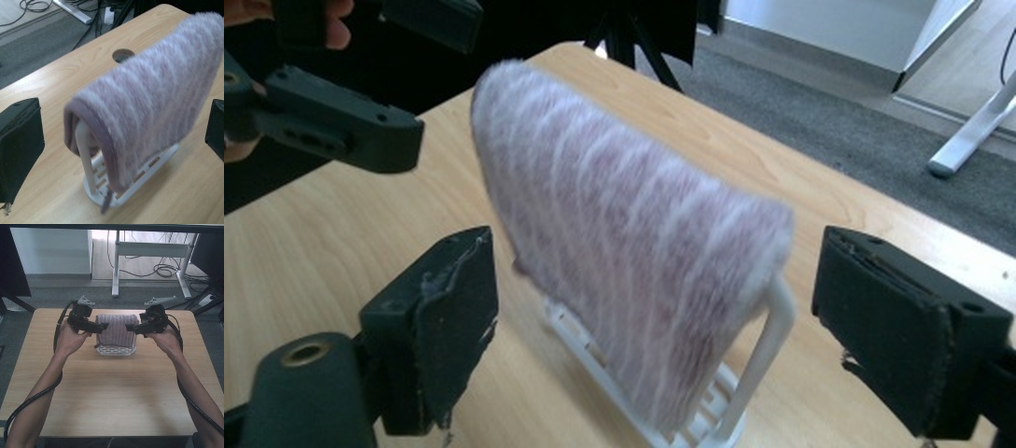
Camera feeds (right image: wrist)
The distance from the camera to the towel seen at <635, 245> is 129 millimetres.
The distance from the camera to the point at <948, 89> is 1387 millimetres.
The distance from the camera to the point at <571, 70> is 534 millimetres.
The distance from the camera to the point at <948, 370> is 61 millimetres.
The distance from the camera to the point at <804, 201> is 360 millimetres.
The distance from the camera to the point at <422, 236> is 378 millimetres.
